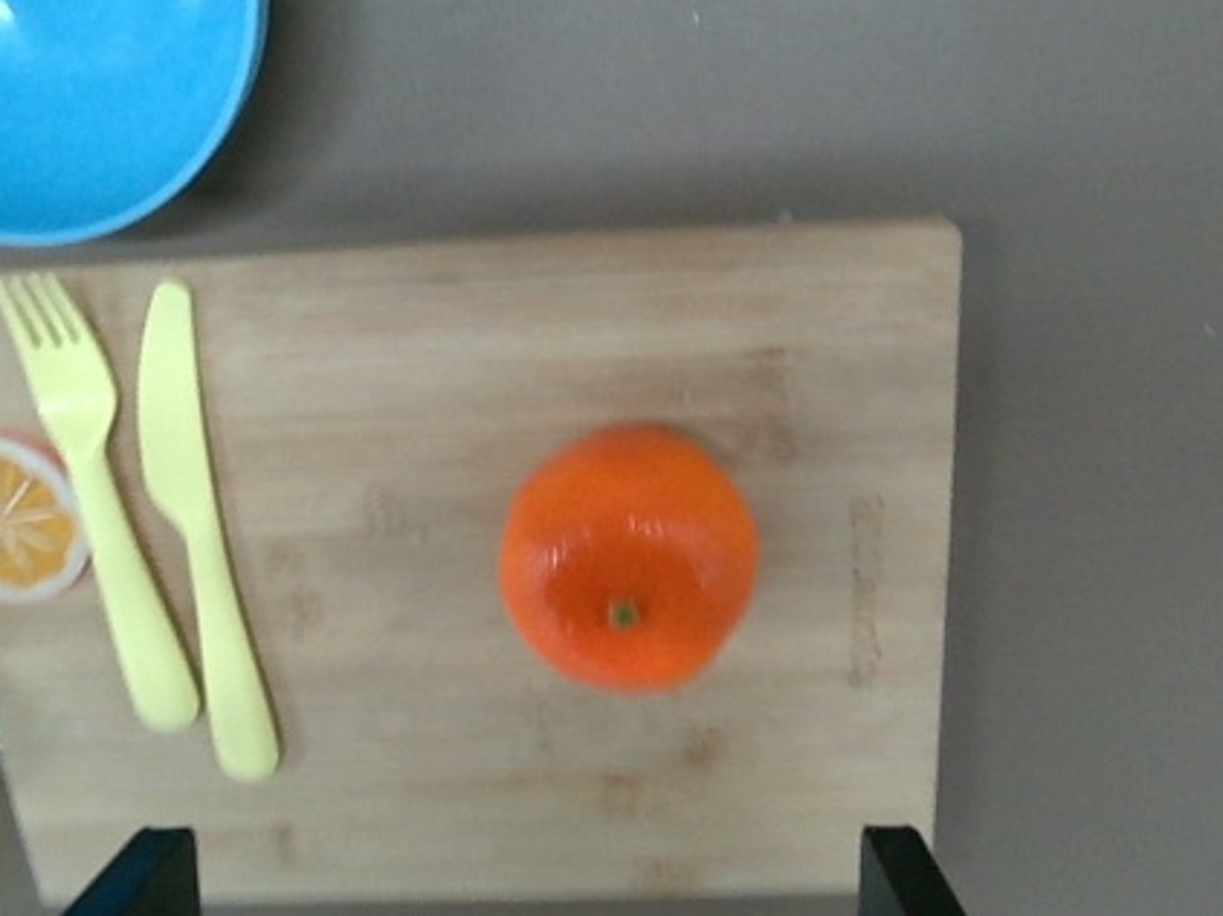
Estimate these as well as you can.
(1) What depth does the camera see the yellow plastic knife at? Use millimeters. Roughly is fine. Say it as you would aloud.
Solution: three hundred forty-eight millimetres
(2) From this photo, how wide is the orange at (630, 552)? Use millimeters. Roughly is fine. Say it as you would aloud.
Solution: seventy-three millimetres
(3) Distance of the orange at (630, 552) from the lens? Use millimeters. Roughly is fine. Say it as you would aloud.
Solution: three hundred three millimetres
